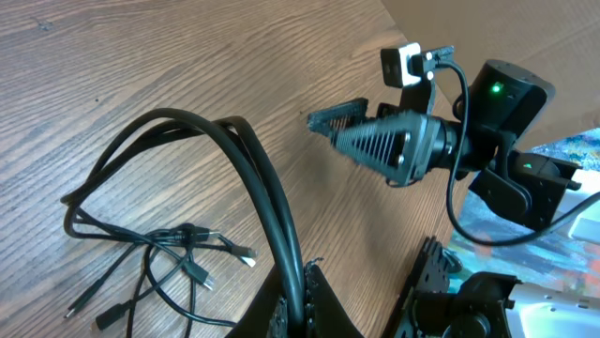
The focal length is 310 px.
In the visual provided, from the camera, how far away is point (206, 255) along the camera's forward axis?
35.3 cm

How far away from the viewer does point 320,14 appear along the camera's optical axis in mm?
611

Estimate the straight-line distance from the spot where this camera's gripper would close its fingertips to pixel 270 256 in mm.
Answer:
316

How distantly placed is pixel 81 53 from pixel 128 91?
0.203 feet

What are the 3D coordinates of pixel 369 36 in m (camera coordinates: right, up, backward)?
(0.157, 0.303, -0.693)

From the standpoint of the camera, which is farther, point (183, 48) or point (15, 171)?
point (183, 48)

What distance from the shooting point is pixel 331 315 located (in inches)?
2.42

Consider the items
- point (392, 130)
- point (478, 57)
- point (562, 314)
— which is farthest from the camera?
point (478, 57)

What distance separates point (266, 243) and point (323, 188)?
0.134 m

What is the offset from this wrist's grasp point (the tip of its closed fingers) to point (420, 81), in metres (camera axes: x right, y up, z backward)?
(0.119, 0.121, -0.206)

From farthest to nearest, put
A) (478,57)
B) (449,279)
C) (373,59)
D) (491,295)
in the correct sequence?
(478,57) > (373,59) > (449,279) > (491,295)

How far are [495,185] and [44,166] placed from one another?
0.446 m

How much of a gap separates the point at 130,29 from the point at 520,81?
17.39 inches

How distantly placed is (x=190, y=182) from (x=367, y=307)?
317 millimetres

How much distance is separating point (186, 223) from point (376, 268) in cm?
30.9

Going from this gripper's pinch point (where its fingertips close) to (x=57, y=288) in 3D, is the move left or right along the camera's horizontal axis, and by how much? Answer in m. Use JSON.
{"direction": "left", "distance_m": 0.218}

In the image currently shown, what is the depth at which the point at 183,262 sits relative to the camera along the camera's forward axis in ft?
1.095

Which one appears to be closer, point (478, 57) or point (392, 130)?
point (392, 130)

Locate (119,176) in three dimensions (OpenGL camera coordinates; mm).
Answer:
(-195, -7, -326)

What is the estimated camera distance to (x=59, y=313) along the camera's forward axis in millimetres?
267

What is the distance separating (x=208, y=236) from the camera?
1.178ft

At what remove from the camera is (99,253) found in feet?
0.973

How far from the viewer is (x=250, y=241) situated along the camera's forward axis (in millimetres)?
388

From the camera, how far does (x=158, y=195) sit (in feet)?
1.123

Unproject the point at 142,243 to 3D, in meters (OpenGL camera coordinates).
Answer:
(-0.167, -0.078, -0.319)

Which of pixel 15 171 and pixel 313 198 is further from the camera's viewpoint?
pixel 313 198

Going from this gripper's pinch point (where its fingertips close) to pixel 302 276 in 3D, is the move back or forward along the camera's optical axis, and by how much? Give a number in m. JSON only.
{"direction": "back", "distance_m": 0.018}
